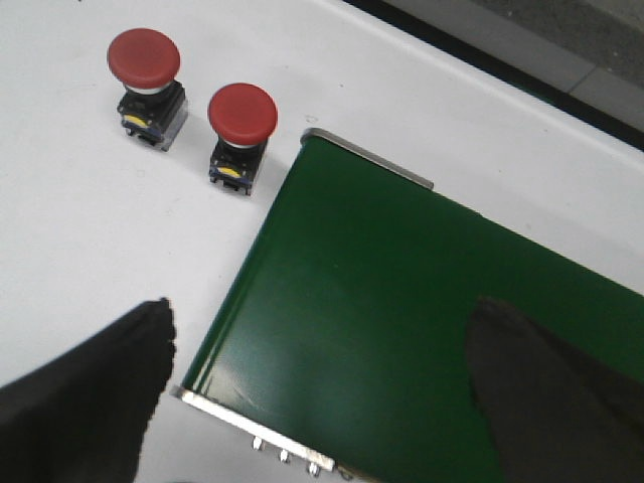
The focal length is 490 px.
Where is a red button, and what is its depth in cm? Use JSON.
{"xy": [144, 59], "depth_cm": 27.3}
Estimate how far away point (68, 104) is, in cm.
33.4
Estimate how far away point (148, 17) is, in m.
0.371
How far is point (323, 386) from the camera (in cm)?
23.7
